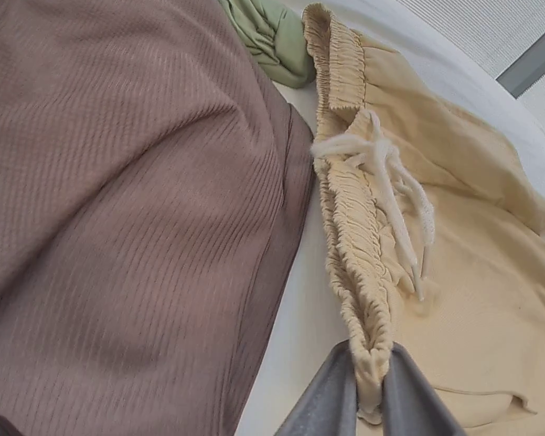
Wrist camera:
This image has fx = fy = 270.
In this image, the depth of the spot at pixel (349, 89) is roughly 16.7 cm.
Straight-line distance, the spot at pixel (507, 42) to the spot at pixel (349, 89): 145.8 cm.
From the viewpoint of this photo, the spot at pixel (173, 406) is 9.0 cm away.
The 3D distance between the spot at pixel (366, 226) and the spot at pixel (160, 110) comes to 10.6 cm.
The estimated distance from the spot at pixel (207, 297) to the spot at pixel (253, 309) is 2.4 cm.
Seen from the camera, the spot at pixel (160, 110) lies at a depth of 11.9 cm.
